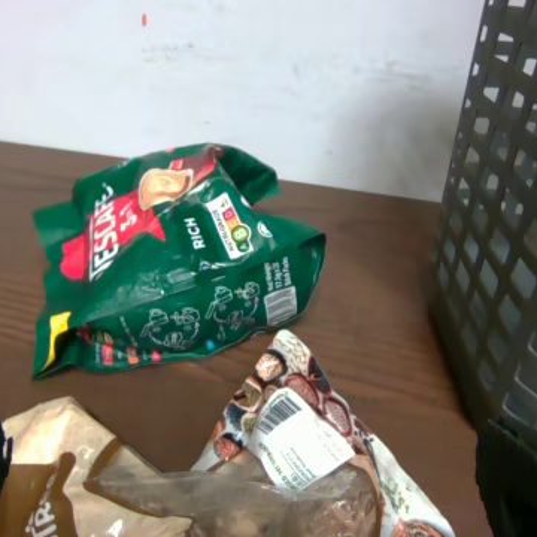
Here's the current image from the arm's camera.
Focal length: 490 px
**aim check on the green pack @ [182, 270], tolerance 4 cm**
No

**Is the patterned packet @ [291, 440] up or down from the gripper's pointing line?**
Go down.

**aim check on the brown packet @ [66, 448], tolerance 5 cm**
No

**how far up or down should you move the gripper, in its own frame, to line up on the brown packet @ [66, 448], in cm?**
The gripper should go 10.4 cm down.

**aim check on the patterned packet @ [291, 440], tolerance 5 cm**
No

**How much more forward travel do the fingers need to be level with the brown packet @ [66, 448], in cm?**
The brown packet @ [66, 448]: 9.6 cm.

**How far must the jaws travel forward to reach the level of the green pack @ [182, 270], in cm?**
20.3 cm along the approach axis.

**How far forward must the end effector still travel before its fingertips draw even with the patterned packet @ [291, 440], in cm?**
Something like 10.2 cm.

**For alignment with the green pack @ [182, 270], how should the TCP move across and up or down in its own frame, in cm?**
Go 3.7 cm left and 6.3 cm down.

